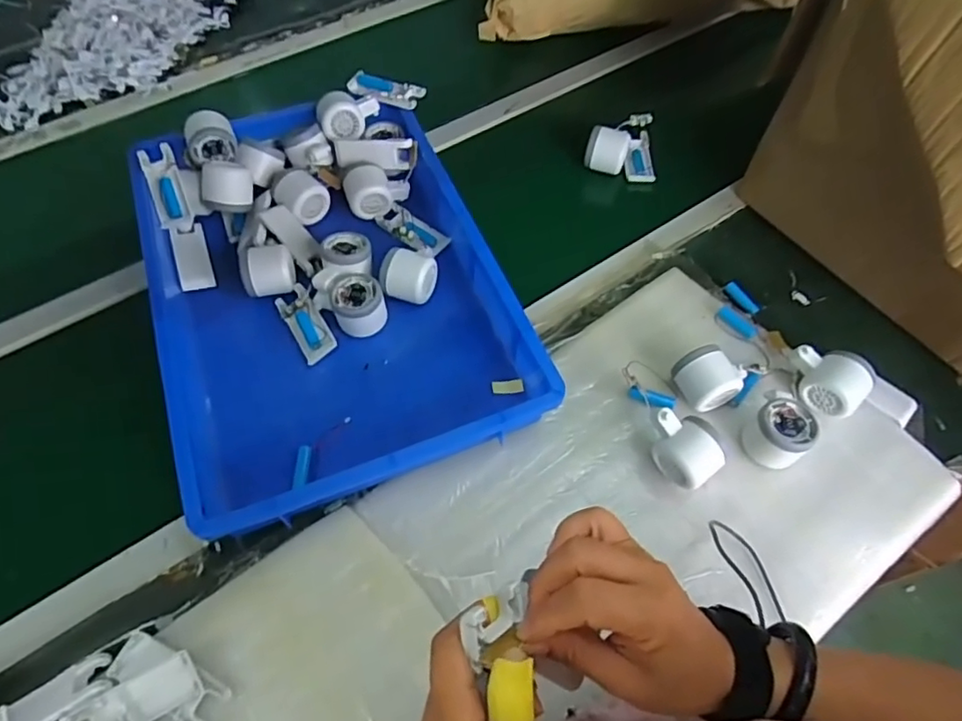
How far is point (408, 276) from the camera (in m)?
0.67
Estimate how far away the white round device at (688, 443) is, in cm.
59.9
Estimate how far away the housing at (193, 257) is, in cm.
72.6
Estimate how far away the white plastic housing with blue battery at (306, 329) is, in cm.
68.2
